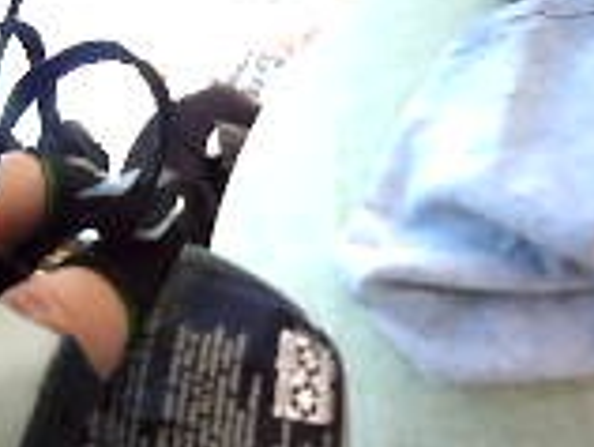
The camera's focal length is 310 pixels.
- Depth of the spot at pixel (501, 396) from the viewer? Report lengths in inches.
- 3.9in
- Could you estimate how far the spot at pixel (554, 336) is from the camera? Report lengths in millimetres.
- 79mm
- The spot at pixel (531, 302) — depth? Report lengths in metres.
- 0.090m
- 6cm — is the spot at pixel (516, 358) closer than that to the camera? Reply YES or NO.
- NO
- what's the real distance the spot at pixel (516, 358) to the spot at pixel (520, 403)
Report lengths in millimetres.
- 29mm
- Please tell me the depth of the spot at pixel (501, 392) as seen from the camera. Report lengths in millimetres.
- 99mm
